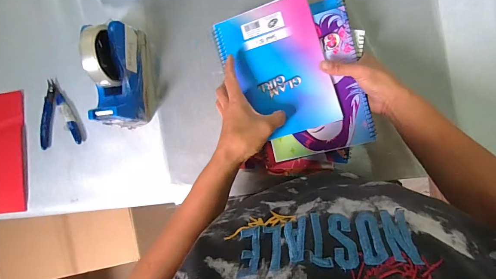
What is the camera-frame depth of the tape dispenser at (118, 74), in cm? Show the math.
Edges: (111, 20), (124, 126)
Physical size across the view ≈ 16.7 cm
Size in the image = √((124 - 111)² + (126 - 20)²) = 107 px
Focal length ≈ 290 px
Depth = focal length · physical size / size in the image = 290 · 16.7 / 107 = 45.3 cm
